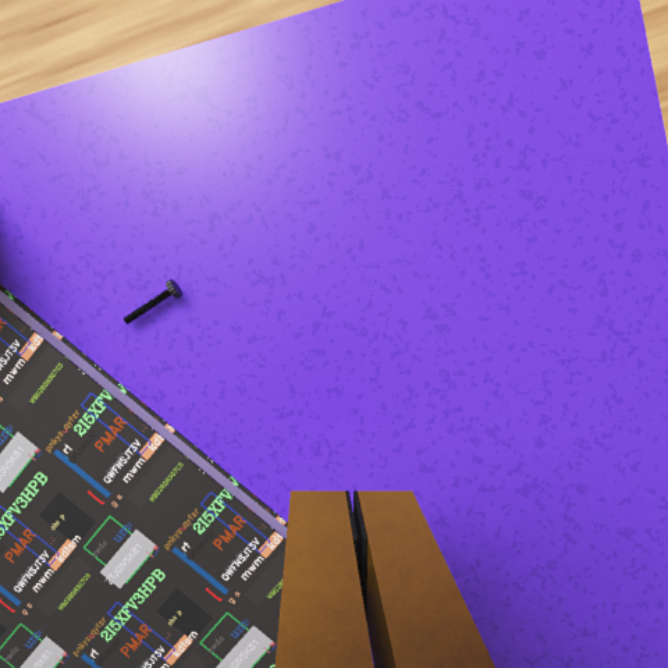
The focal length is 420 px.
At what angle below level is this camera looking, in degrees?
~85°
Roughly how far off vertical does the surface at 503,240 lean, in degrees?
~90°
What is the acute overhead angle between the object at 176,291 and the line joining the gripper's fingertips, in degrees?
~32°
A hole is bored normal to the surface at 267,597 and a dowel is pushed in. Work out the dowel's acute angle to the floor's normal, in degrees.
~0°
